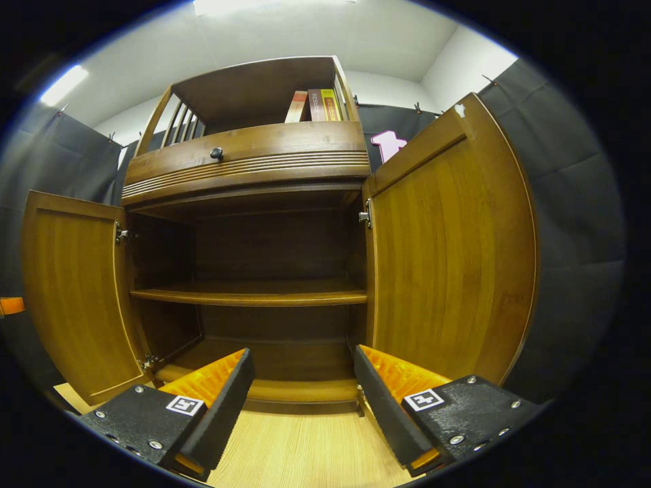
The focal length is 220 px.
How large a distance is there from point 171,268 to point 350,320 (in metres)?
0.610

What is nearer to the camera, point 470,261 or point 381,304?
point 470,261

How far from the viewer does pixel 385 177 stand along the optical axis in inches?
11.96

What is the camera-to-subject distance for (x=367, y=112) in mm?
1040

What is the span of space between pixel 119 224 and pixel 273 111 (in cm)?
80.4

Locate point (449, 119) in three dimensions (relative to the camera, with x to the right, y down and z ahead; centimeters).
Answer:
(11.4, -12.2, 13.7)

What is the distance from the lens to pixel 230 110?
2.337 feet

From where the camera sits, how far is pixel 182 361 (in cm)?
45.9

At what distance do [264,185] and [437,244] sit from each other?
0.311 m

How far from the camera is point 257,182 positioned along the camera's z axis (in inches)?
14.39

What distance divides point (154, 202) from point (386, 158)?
39.46 inches

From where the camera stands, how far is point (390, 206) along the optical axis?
1.000 feet

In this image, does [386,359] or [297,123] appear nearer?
[386,359]

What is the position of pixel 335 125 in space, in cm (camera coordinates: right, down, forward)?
(2.9, -27.9, 39.1)

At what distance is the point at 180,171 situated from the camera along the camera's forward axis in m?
0.354

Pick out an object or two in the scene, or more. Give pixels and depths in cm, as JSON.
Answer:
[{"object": "shoe cabinet", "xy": [266, 257], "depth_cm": 72.5}]

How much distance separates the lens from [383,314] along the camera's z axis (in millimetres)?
337

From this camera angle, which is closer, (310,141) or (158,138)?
(310,141)
